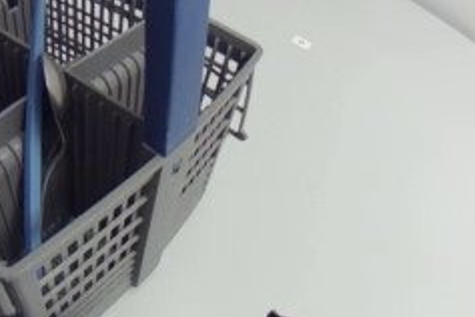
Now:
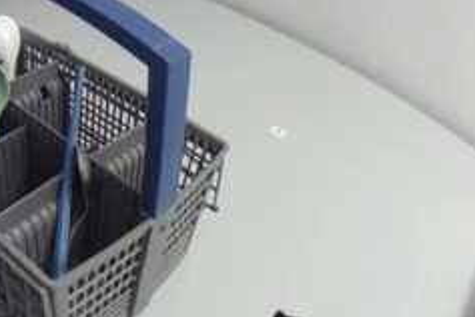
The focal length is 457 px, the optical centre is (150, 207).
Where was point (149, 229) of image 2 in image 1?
[157, 172]
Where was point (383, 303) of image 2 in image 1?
[439, 252]
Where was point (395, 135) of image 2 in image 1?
[431, 52]
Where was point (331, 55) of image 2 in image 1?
out of view
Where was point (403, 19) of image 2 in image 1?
out of view
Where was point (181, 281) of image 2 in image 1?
[198, 231]
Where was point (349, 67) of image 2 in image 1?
out of view
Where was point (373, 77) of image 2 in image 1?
out of view
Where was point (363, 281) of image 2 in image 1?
[416, 224]
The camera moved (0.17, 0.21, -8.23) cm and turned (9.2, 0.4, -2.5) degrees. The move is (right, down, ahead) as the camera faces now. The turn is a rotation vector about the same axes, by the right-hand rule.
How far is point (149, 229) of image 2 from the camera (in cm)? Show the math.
In image 1: (157, 172)
Lens distortion: small
With the camera's turn undone = (157, 172) rotated by (-9.2, -0.4, 2.5) degrees = (154, 246)
Disparity in y = 246 - 229 = 17 px
Pixels from centre = 246 - 207 = 39 px
Depth = (focal length · move down - pixels from centre · move ahead) / disparity = (457 · 0.21 - 39 · (-8.23)) / 17 = (95.97 - (-320.97)) / 17 = 416.94 / 17 = 24.5 cm
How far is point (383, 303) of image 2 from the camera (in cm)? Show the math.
In image 1: (439, 252)
Lens distortion: too large to triangulate
Depth ≈ 36.0 cm
